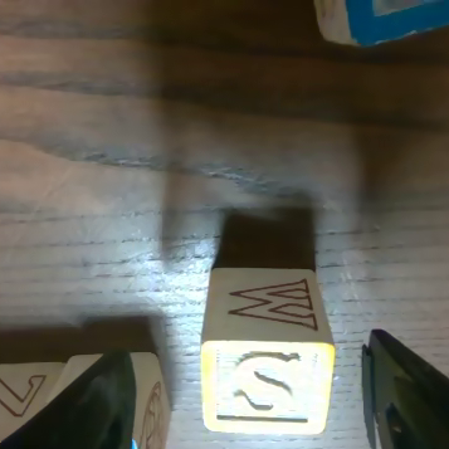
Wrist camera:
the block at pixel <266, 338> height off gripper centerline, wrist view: Up 1.1 cm
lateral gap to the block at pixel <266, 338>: Right 0.6 cm
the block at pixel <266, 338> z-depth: 9.0 cm
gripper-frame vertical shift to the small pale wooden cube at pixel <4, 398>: Down 2.7 cm
